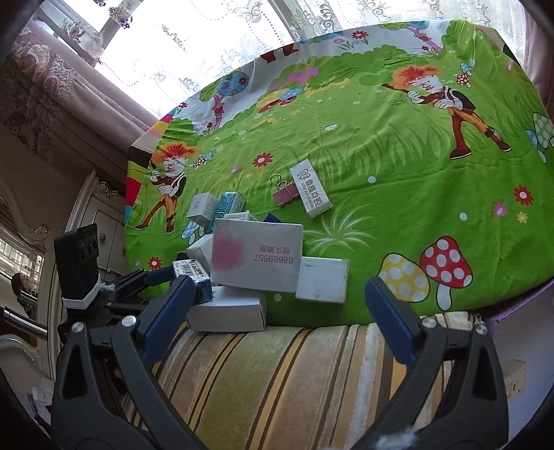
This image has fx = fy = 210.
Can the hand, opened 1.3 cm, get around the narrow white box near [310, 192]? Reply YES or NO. NO
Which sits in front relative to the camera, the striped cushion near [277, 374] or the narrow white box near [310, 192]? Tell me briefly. Going with the striped cushion.
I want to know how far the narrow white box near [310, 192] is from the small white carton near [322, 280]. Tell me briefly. I'd say 11.4 cm.
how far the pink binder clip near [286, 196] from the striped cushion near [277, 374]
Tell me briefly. About 21.3 cm.
